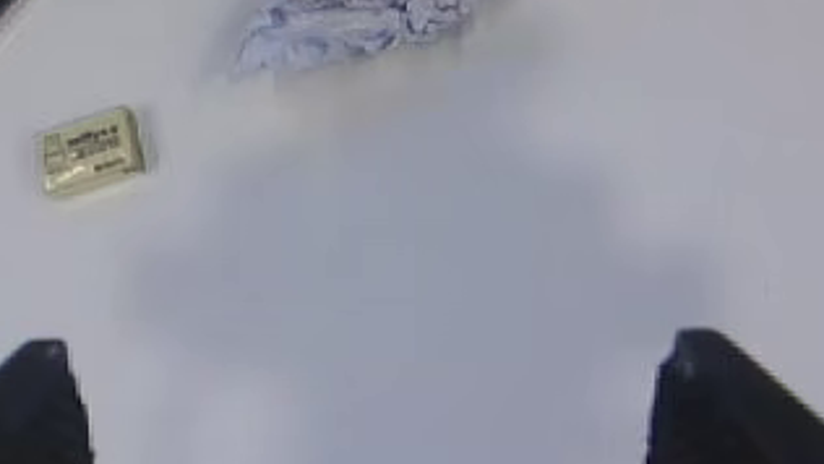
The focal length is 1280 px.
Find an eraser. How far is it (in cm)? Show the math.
Position in the image: (95, 152)
Opposite edges: (43, 170), (139, 136)
Span in the image = sqrt((139 - 43)^2 + (170 - 136)^2) = 102 px
Physical span: about 3.3 cm
Distance from the camera = focal length * physical span / span in the image = 1280 * 3.3 / 102 = 41.4 cm
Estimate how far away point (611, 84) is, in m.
0.39
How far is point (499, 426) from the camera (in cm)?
36.9
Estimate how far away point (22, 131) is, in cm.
43.3
